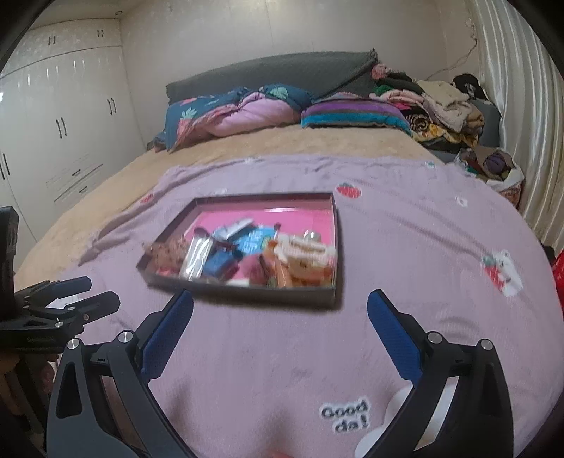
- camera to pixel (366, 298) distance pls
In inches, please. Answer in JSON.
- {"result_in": 9.4}
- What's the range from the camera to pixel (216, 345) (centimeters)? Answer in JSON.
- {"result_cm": 21.8}
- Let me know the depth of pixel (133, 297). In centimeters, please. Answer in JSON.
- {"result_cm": 28.7}
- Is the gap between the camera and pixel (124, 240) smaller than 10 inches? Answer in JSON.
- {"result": false}
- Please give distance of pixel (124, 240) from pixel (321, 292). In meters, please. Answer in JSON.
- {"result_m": 0.459}
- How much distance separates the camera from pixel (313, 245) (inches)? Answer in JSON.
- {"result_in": 10.6}
